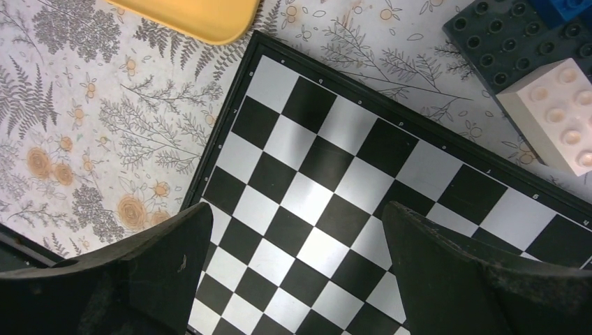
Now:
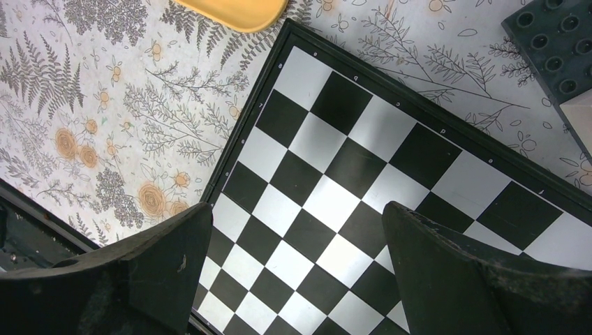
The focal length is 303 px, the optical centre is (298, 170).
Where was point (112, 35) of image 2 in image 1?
[85, 53]
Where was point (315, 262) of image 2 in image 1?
[296, 257]
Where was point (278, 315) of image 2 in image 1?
[263, 313]
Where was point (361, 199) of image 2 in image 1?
[334, 192]
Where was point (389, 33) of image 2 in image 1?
[347, 40]
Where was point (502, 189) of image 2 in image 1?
[456, 172]
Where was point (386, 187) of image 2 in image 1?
[356, 179]
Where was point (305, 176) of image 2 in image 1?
[281, 175]
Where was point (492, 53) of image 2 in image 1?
[437, 54]
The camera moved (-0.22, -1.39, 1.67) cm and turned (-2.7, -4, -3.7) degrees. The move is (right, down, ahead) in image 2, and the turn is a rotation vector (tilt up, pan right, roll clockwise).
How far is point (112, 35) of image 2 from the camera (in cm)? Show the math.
Same point in image 1: (85, 53)
Lens distortion: small
With the camera's turn undone = (85, 53) rotated by (2.7, 4, 3.7) degrees = (119, 29)
Shift in x = 119 - 112 = 7 px, too small to triangulate
Depth ≈ 31.5 cm
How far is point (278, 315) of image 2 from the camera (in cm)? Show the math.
Same point in image 1: (263, 313)
Lens distortion: small
With the camera's turn undone = (263, 313) rotated by (2.7, 4, 3.7) degrees = (276, 293)
Shift in y = 293 - 315 = -22 px
Pixels from centre = 293 - 170 = 123 px
Depth = (focal length * move down - pixels from centre * move ahead) / shift = (303 * (-1.39) - 123 * 1.67) / (-22) = (-421.17 - 205.41) / (-22) = -626.58 / (-22) = 28.5 cm
